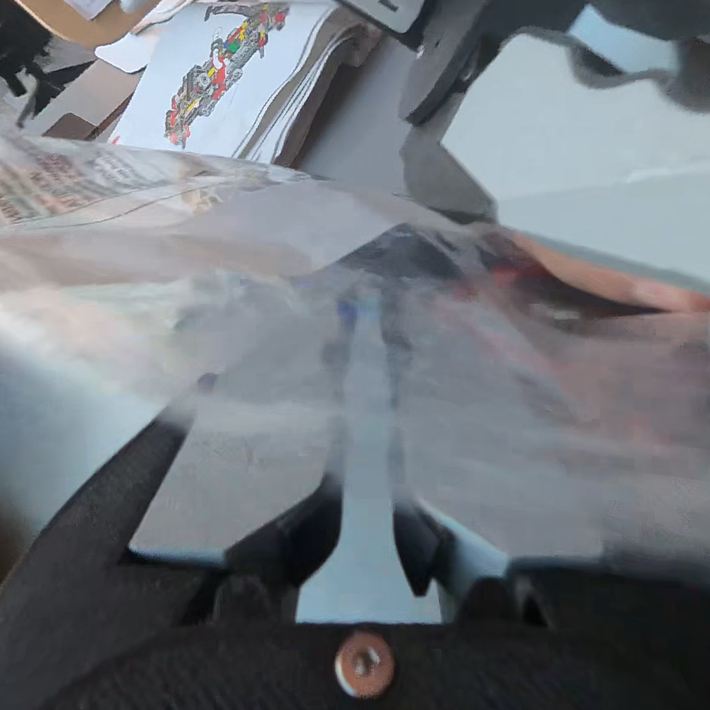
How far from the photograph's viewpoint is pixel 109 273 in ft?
0.301

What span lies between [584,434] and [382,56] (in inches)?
14.71

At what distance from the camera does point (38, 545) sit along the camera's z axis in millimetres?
68

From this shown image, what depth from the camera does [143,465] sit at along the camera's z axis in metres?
0.079

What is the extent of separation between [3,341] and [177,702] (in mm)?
431

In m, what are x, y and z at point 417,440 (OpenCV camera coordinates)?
(0.011, 0.014, 0.081)

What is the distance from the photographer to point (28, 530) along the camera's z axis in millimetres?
287

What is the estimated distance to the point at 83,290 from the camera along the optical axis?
9.0 cm

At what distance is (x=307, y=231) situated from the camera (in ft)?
0.347

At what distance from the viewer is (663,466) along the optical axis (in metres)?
0.073

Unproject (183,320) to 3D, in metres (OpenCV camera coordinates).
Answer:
(-0.032, -0.007, 0.091)

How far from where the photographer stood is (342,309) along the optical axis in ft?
0.316

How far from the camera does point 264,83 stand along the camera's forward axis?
35.3 cm

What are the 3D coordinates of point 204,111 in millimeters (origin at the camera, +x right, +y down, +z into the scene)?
(-122, -200, 383)
